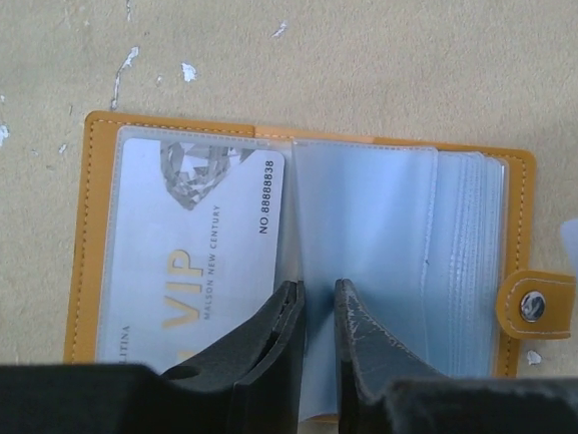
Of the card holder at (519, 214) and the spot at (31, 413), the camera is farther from the card holder at (519, 214).
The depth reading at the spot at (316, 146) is 0.152 meters.
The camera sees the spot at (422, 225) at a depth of 0.145 meters.
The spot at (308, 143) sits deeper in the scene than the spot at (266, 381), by 0.081 meters.
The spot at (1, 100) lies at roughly 0.168 meters from the camera.
